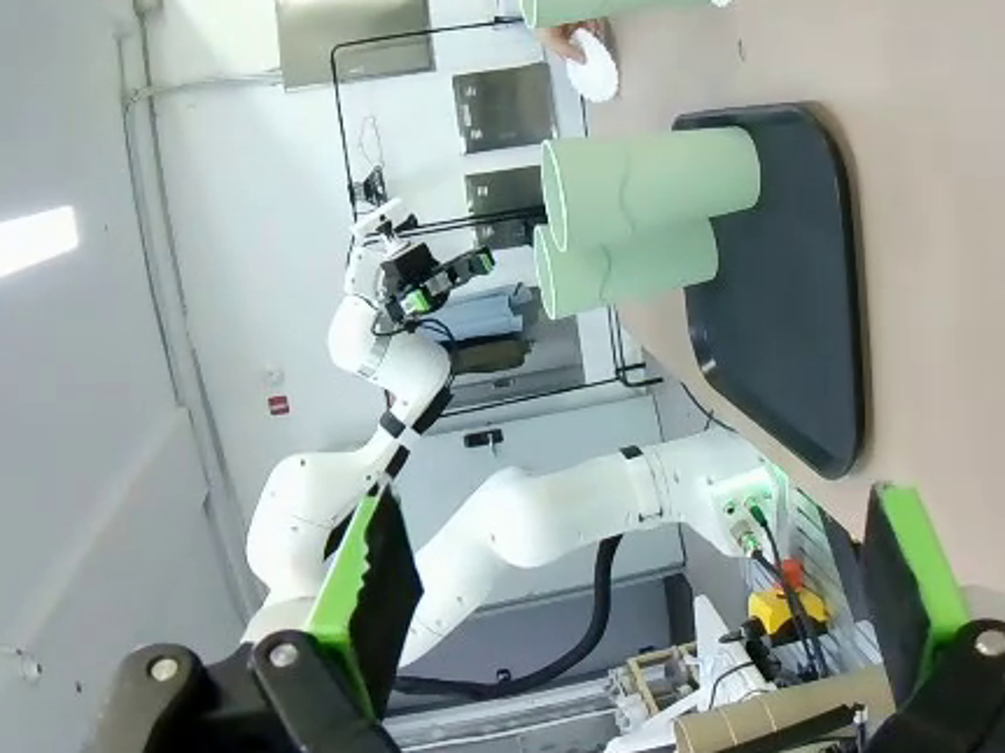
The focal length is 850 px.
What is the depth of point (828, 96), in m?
0.521
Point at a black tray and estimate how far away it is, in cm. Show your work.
Pixel: (772, 327)
Opposite edges: (756, 109), (787, 446)
Size in pixels = sqrt((787 - 756)^2 + (446 - 109)^2) = 338 px
True size ≈ 26.5 cm
Distance = focal length * true size / size in pixels = 850 * 26.5 / 338 = 66.6 cm
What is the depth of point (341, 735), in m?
0.082
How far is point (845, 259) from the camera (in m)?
0.518
